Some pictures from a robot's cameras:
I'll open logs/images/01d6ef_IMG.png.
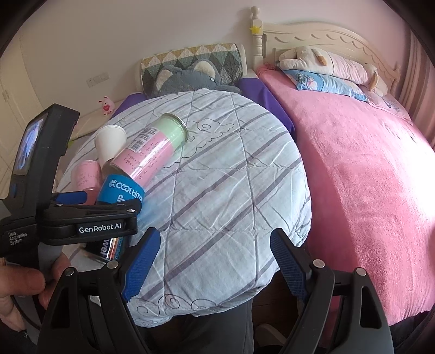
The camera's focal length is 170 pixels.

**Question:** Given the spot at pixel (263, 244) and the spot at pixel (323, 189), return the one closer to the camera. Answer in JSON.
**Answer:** {"answer": "spot at pixel (263, 244)"}

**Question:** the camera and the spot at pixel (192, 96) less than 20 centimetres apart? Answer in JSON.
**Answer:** {"answer": false}

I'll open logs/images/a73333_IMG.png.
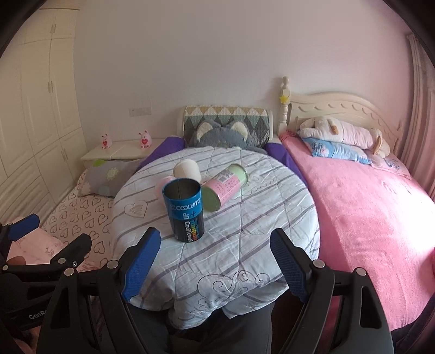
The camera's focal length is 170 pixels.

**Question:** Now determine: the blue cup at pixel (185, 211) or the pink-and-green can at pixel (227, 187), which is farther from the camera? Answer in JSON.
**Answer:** {"answer": "pink-and-green can"}

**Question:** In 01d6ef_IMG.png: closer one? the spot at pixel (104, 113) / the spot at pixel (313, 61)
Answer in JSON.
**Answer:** {"answer": "spot at pixel (313, 61)"}

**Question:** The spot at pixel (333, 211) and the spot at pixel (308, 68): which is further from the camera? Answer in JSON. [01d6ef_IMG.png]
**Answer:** {"answer": "spot at pixel (308, 68)"}

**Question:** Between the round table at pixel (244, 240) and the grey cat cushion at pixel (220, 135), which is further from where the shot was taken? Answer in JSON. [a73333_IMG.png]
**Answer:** {"answer": "grey cat cushion"}

